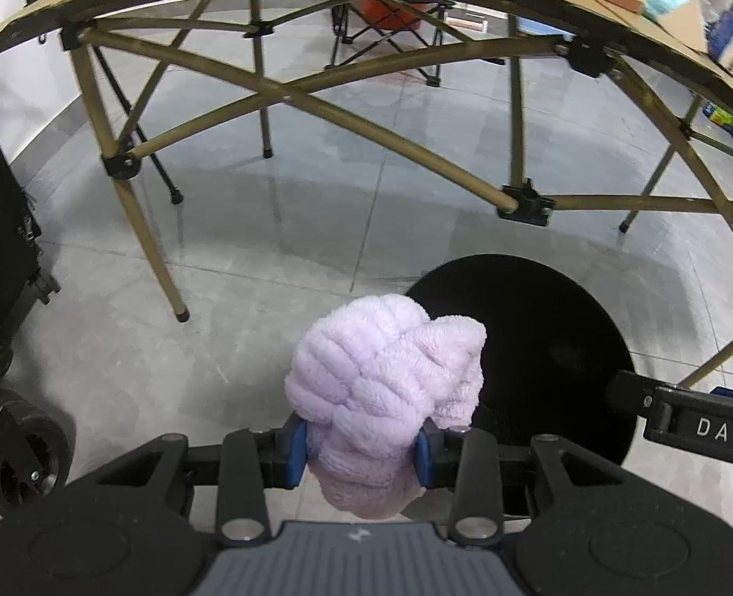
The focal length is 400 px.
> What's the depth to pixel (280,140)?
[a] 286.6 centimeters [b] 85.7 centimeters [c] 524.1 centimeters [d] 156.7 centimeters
[b] 85.7 centimeters
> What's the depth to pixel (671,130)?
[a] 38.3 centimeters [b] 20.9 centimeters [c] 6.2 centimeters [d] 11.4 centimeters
[b] 20.9 centimeters
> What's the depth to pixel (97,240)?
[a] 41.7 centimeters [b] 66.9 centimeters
[b] 66.9 centimeters
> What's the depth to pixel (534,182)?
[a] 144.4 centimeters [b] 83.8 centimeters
[b] 83.8 centimeters
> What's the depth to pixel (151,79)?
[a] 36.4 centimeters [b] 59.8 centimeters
[a] 36.4 centimeters
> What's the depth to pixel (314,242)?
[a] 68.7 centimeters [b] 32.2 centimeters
[a] 68.7 centimeters
